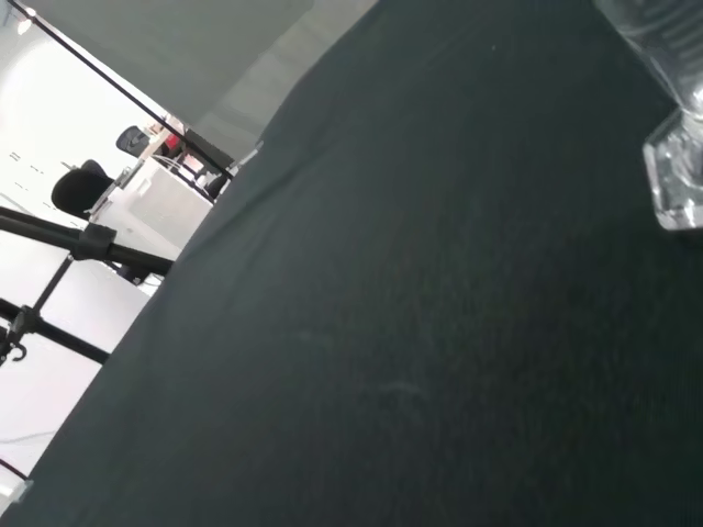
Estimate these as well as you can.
**Question:** What depth does the camera see the point at [561, 125] at, in centimetres? Round it. Number only.
**Answer:** 23

**Question:** how much further is the point at [29, 413] than the point at [578, 424] from the cam
Report lengths in centimetres. Round it. Number only.
**Answer:** 184

**Question:** Estimate how far from the lens the point at [495, 217] is. Report lengths in centimetres. Round it. Number only.
**Answer:** 23

**Question:** Estimate the camera's range to the point at [143, 172]. Report lengths in centimetres. Round it. Number only.
**Answer:** 262

